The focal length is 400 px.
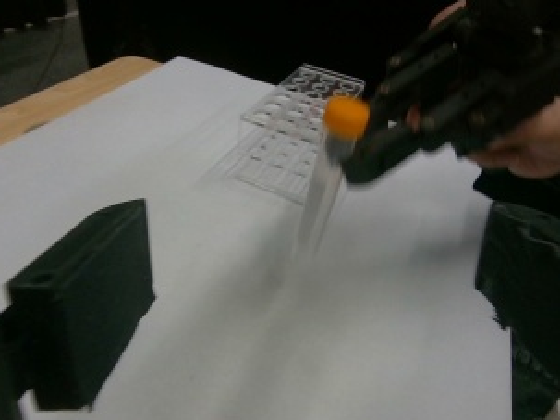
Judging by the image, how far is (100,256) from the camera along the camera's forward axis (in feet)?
0.26

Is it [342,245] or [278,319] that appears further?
[342,245]

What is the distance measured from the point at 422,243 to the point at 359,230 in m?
0.06

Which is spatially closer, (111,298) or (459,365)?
(111,298)

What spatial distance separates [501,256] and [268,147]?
390 mm

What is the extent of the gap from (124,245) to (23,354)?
2.8 centimetres

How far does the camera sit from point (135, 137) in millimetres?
445

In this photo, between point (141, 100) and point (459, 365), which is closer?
point (459, 365)

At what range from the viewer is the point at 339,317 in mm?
303

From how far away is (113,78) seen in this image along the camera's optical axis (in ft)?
1.93

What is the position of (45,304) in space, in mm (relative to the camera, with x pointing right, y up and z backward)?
(-39, -16, -66)

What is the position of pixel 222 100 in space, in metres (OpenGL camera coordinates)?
(-0.077, 0.147, -0.539)

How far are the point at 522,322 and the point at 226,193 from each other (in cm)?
33.3

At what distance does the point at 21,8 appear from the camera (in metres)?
2.06

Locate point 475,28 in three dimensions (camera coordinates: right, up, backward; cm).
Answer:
(10.8, 10.0, -22.0)

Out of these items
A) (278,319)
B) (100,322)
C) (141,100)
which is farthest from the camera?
(141,100)

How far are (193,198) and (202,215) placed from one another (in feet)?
0.08

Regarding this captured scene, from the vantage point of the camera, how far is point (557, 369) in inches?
2.84

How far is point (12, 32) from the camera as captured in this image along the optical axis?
208.7 cm

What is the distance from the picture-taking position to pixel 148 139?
44.7 centimetres

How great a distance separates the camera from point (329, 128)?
0.645ft

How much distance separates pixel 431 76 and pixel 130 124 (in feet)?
1.15

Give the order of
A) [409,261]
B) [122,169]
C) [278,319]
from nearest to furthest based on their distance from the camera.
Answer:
[278,319] < [409,261] < [122,169]
